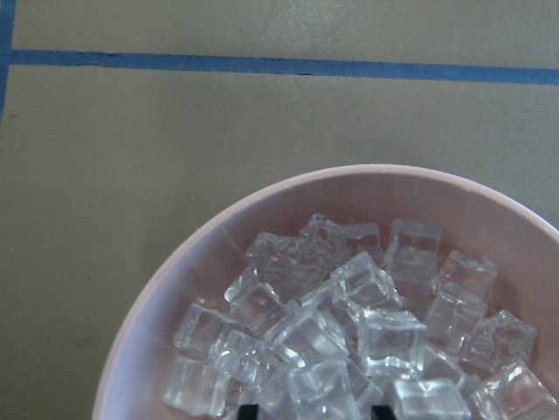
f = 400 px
What's the distance to pixel (x=86, y=126) from the camera position? approx. 25.2 cm
How big is the depth gap between pixel (x=375, y=92) and pixel (x=418, y=231)? approx. 6.1 cm
In this picture, how far from the camera is pixel (x=58, y=213)? approx. 24.7 cm
Under 50 cm from the camera, pixel (x=504, y=76)? yes
What's the distance from my viewpoint to pixel (x=470, y=395)? approx. 18.3 cm
